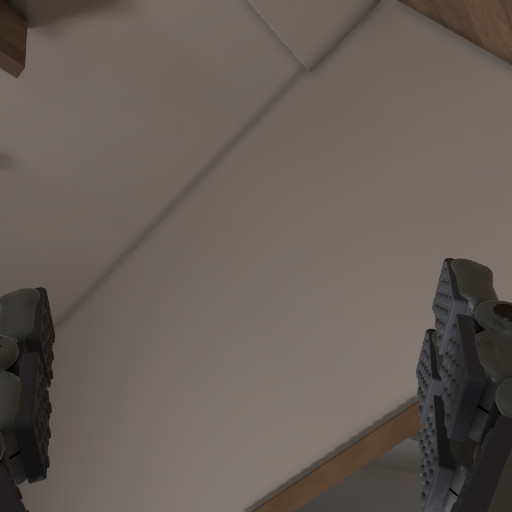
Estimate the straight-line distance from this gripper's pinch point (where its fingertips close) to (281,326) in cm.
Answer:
61.1

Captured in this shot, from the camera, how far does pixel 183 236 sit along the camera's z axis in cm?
102.6

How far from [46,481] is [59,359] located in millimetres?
291

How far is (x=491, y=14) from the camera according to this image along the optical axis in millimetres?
585

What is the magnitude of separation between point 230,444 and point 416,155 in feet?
1.766

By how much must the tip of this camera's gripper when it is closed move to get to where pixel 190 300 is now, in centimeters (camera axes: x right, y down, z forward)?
(-12.9, 7.2, 78.0)

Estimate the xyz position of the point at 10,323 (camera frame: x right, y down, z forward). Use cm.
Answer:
(-6.5, 1.8, 12.0)

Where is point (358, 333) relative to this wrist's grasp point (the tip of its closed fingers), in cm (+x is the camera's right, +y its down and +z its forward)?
(15.0, 9.2, 50.6)

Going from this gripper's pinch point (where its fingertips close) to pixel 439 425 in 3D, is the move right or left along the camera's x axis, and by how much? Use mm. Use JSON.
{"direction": "right", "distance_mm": 49}

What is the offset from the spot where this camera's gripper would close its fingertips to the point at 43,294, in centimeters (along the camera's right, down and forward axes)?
(-5.9, -0.7, -1.0)

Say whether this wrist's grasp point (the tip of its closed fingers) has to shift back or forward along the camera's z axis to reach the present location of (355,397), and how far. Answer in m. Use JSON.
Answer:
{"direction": "forward", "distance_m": 0.473}

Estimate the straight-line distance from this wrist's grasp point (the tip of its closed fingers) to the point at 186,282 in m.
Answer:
0.824

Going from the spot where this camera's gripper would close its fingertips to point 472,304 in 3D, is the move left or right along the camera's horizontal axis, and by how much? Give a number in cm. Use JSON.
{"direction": "right", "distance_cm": 5.9}

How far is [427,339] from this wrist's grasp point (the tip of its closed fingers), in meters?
0.060

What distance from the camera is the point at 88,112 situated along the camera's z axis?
888 mm

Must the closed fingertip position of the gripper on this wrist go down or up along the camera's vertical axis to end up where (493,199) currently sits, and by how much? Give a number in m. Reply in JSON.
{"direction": "up", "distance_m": 0.093}

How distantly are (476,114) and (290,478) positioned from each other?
0.584 meters

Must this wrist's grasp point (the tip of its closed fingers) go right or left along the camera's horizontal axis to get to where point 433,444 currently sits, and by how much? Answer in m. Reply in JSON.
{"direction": "right", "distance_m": 0.047}

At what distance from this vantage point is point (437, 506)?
107 millimetres

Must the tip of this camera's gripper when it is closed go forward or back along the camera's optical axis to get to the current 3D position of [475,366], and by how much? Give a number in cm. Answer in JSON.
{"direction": "back", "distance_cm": 5.2}
